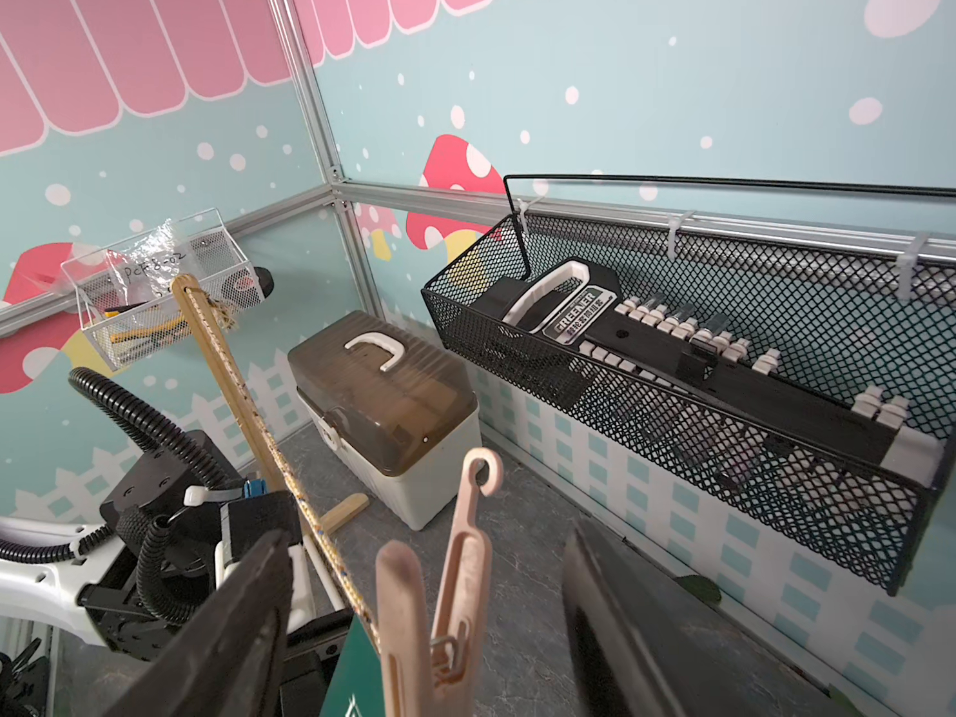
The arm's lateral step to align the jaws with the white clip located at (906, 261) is 11.0 in right.
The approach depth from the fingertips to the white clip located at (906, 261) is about 7.2 in.
